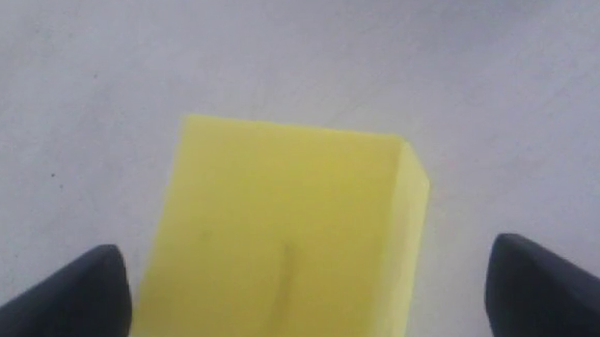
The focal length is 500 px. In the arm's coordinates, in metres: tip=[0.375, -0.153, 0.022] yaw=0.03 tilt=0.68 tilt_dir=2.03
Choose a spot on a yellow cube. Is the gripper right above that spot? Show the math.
Yellow cube: pixel (276, 214)
Going straight down, the gripper lands at: (298, 296)
Gap right in the picture ≈ -0.002 m
Gap up in the picture ≈ 0.018 m
Picture right, in the arm's axes = (cos(yaw), sin(yaw)) = (cos(0.03), sin(0.03)) = (1.000, 0.030)
Picture up, in the arm's axes = (-sin(yaw), cos(yaw)) = (-0.030, 1.000)
Move = gap right · picture right + gap up · picture up = -0.002 · (1.000, 0.030) + 0.018 · (-0.030, 1.000) = (-0.003, 0.018) m
New position = tip + move = (0.375, -0.153) + (-0.003, 0.018) = (0.372, -0.135) m
Length of the move = √((-0.003)² + 0.018²) = 0.018 m
Lined up (within 0.02 m)? 0.018 < 0.02, so yes
